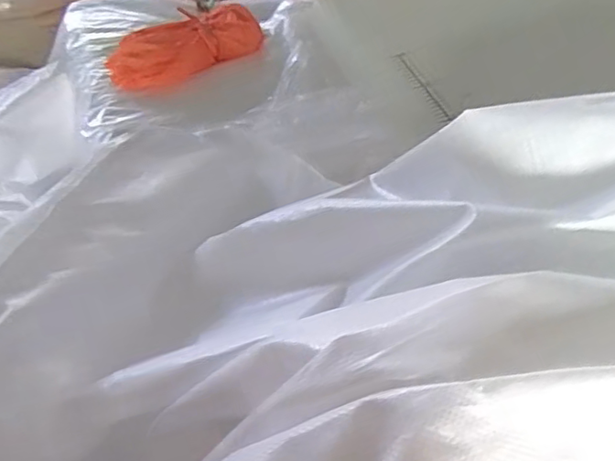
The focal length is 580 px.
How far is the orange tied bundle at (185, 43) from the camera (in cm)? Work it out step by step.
Edge pixels: (108, 76), (254, 16)
True span ≈ 26.7 cm
Apparent span = √((254 − 108)² + (76 − 16)²) = 158 px
Distance from the camera = focal length × true span / apparent span = 580 × 26.7 / 158 = 98.0 cm
